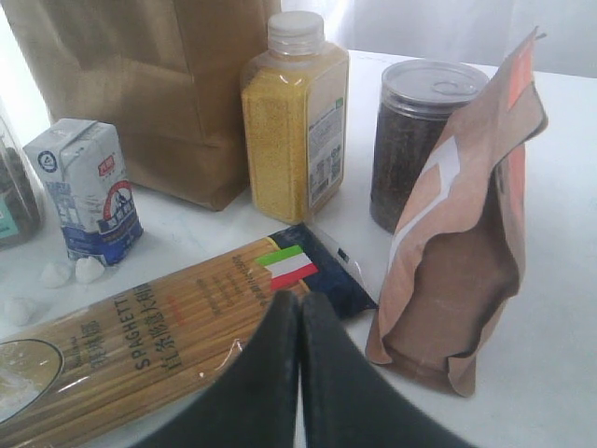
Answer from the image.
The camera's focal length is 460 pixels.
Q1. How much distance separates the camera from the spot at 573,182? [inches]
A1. 17.0

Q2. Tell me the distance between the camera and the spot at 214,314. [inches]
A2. 11.2

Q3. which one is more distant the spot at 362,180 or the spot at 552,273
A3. spot at 362,180

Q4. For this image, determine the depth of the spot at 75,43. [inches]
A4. 14.0

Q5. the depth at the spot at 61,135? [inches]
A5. 12.1

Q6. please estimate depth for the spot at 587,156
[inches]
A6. 18.3

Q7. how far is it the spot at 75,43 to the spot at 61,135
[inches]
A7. 3.6

